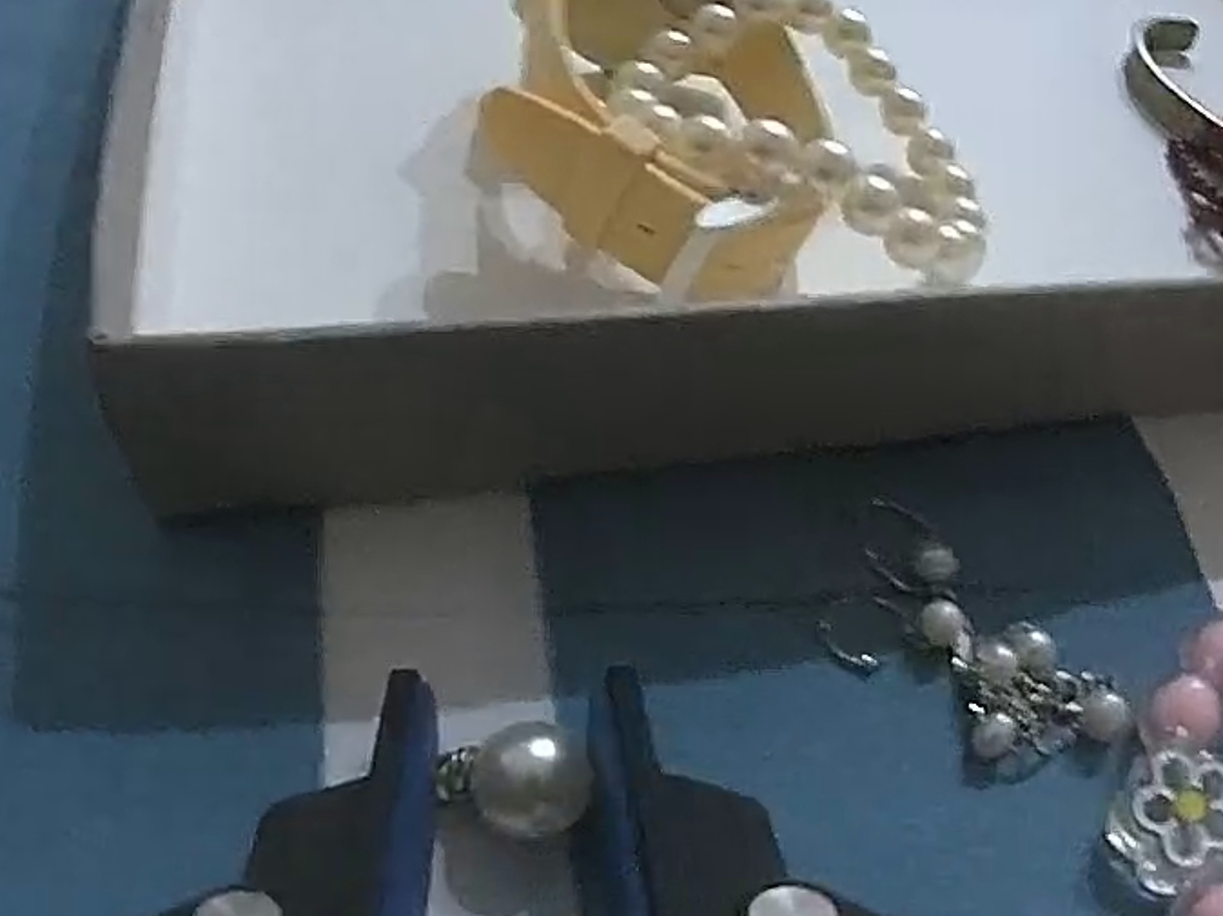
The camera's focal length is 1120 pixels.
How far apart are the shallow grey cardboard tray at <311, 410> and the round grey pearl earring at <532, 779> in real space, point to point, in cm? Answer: About 4.9 cm.
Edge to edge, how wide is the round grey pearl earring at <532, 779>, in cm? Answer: About 1.3 cm.
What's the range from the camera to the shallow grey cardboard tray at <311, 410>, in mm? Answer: About 129 mm.
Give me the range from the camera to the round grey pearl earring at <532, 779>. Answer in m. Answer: About 0.116 m.
